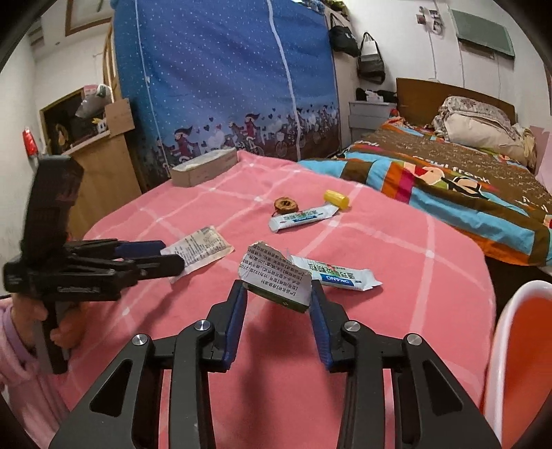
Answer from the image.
How far is pixel x=193, y=224 from me, looking through this camera? Use a full sentence.
Looking through the camera, pixel x=193, y=224 is about 24.5 cm away.
How much extra depth does pixel x=263, y=63 have over the yellow cap @ x=336, y=199? Use a full sentence.
The camera's distance to pixel x=263, y=63 is greater than its distance to the yellow cap @ x=336, y=199 by 61.2 cm.
Give a pixel on the brown round scrap, and its distance along the optical axis in centimetres.
x=285, y=204, 24.5 cm
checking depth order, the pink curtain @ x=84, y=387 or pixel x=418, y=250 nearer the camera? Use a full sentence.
I don't see any pink curtain in this image.
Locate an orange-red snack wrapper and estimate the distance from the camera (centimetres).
I can't see the orange-red snack wrapper here.
Where in the image do you see a white-blue wrapper, and how far from the camera (in centimetres)?
x=345, y=278, 13.7 cm
